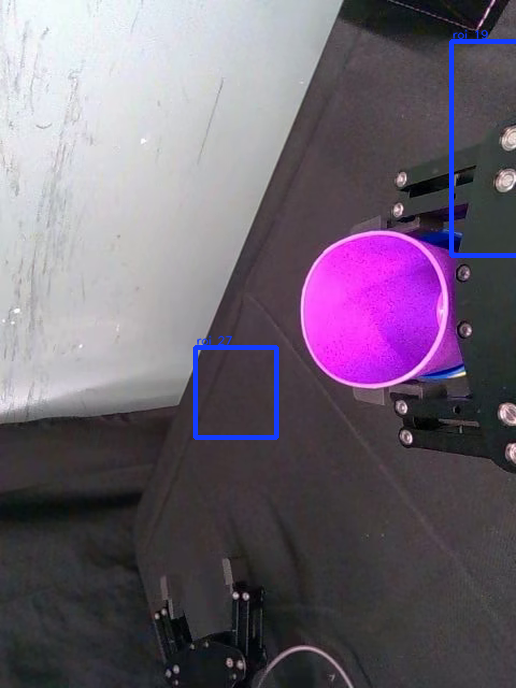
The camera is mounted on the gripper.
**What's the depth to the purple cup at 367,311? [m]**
0.191

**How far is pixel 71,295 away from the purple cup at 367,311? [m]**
0.648

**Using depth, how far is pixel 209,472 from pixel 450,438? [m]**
0.439

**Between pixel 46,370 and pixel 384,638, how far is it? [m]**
0.724

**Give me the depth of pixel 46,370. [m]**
0.805

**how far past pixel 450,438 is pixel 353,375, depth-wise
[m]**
0.030

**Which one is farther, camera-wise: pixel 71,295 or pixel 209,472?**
pixel 71,295

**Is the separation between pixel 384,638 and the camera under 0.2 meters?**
no

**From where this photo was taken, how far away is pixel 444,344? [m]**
0.145

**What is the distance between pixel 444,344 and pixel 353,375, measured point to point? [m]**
0.040

